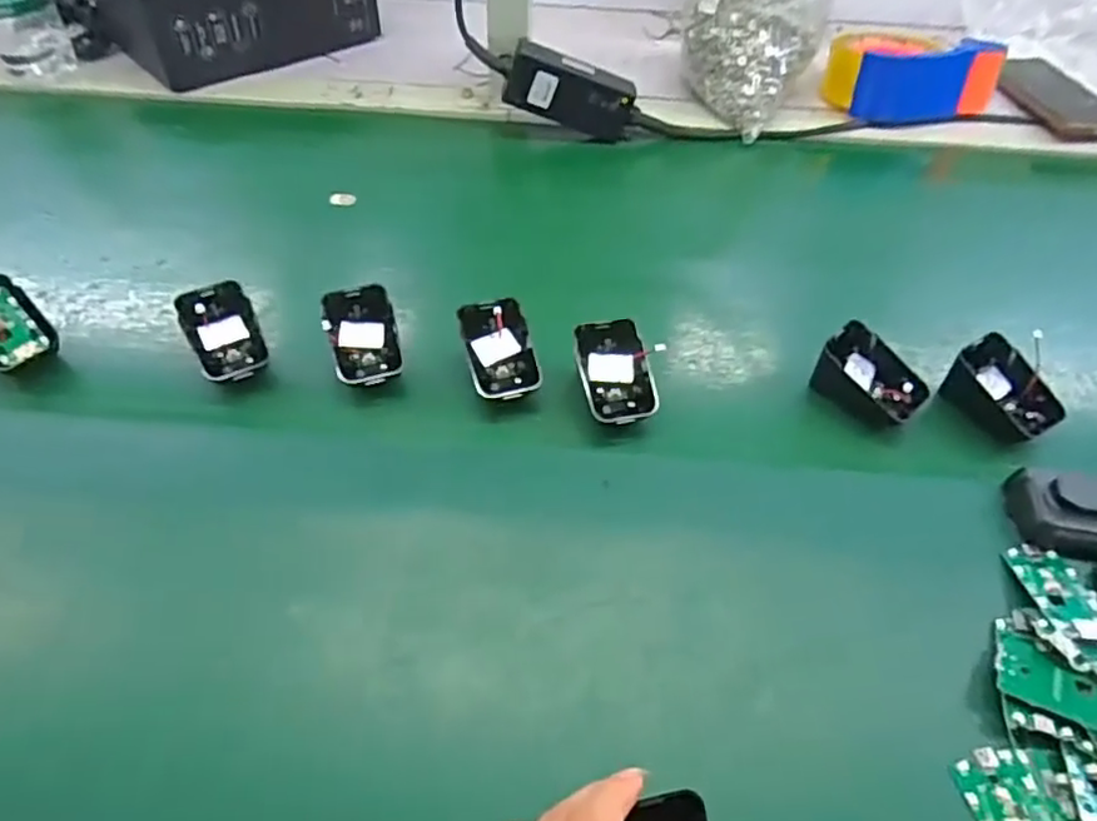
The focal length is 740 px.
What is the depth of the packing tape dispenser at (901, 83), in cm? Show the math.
Edge pixels: (824, 71), (997, 84)
Physical size ~ 17.3 cm
Size in the image = sqrt((997 - 824)**2 + (84 - 71)**2) = 173 px
Depth = focal length * physical size / size in the image = 740 * 17.3 / 173 = 74.0 cm
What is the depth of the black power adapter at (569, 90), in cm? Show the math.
Edge pixels: (509, 69), (632, 118)
Physical size ~ 11.9 cm
Size in the image = sqrt((632 - 509)**2 + (118 - 69)**2) = 132 px
Depth = focal length * physical size / size in the image = 740 * 11.9 / 132 = 66.7 cm
